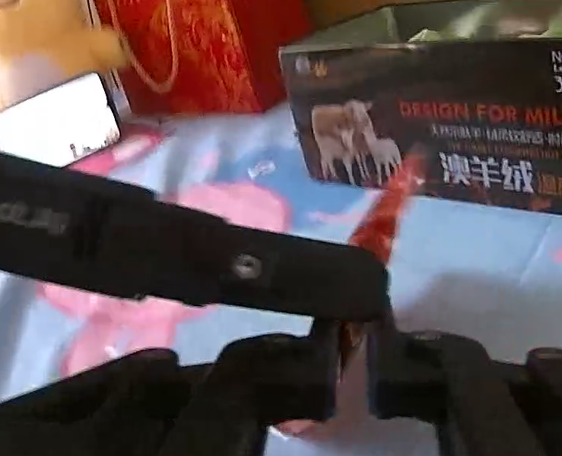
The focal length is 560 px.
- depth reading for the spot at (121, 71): 582 mm
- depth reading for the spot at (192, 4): 470 mm
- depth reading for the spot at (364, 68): 272 mm
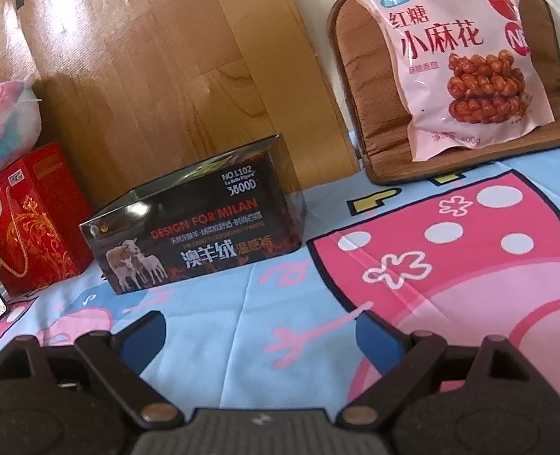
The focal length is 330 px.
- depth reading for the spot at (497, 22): 265 mm
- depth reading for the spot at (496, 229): 193 mm
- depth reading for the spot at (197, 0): 352 mm
